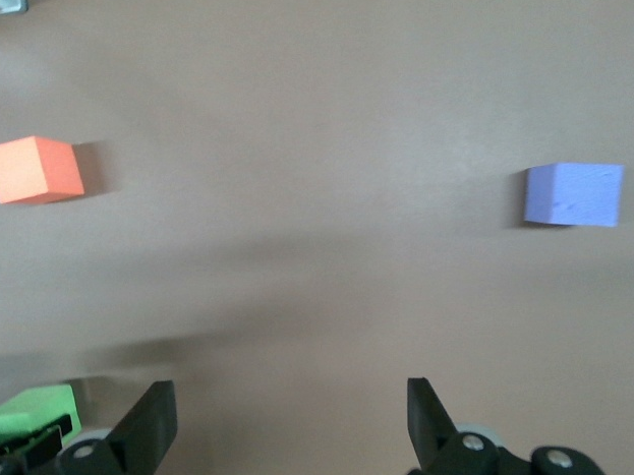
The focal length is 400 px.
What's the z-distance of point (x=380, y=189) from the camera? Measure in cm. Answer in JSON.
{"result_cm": 45.0}
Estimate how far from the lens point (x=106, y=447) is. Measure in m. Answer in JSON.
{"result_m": 0.106}
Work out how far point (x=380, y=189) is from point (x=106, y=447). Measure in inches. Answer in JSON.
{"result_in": 15.1}
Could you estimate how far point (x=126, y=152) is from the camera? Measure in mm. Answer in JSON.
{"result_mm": 476}
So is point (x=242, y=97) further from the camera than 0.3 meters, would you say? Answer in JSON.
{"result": true}
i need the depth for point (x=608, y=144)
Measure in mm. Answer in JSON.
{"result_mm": 423}
